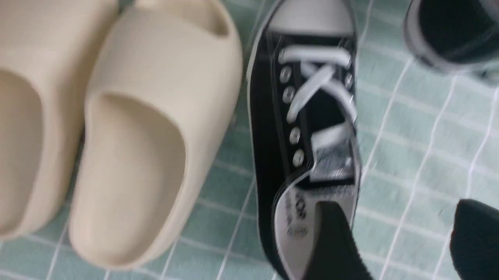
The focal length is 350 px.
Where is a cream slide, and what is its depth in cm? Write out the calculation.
Pixel: (165, 82)
Endpoints: (85, 108), (216, 152)
Apparent size = √((216 − 85)² + (152 − 108)²) = 138 px
Actual size ≈ 10.7 cm
Depth = focal length × actual size / apparent size = 350 × 10.7 / 138 = 27.1 cm
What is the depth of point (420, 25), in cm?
24.2
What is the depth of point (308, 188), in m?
0.249
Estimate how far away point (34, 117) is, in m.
0.304
